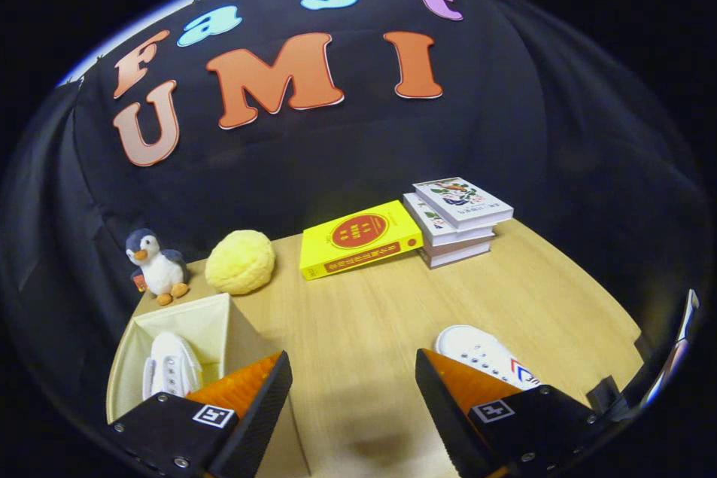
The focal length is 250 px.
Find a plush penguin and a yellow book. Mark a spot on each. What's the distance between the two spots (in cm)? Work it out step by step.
Plush penguin: pixel (159, 263), depth ≈ 47.2 cm
Yellow book: pixel (370, 235), depth ≈ 50.7 cm
Difference in the image plane ≈ 51.2 cm
Depth difference = 50.7 - 47.2 = 3.5 cm
Straight-line distance = sqrt(difference in the image plane^2 + depth difference^2) = sqrt(51.2^2 + 3.5^2) = 51.3 cm
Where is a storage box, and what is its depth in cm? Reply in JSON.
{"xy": [207, 319], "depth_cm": 26.6}
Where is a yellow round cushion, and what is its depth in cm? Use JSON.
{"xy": [240, 263], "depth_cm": 44.9}
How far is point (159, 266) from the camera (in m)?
0.47
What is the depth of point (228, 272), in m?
0.44
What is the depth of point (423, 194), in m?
0.59
